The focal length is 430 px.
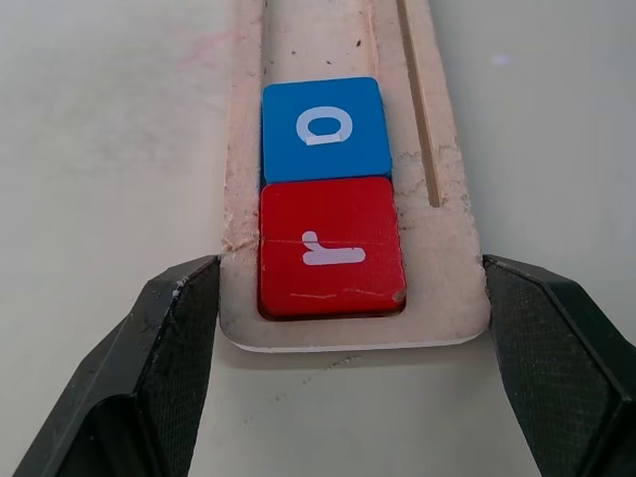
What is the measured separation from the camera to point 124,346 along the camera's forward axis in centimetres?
6.4

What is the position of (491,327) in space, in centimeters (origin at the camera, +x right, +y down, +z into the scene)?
(3.9, 2.0, 9.6)

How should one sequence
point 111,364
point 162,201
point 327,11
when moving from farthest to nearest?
point 327,11, point 162,201, point 111,364

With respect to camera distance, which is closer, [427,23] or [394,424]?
[394,424]

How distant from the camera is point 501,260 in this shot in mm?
97

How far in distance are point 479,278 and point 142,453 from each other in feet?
0.25

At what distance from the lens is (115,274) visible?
10.2cm

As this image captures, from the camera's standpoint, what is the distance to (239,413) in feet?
0.29

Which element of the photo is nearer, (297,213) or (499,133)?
(297,213)

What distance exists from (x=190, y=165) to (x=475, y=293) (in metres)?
0.08

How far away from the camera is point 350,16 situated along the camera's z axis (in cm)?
13.0

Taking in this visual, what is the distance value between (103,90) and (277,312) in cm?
8.8

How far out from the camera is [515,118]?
12.0cm

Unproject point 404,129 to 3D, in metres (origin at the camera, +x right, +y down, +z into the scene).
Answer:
(0.022, -0.028, 0.110)

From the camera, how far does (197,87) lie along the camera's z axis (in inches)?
4.94

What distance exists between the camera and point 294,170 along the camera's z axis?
102 mm

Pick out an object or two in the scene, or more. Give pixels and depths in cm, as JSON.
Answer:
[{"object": "tray", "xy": [441, 247], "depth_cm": 9.9}]
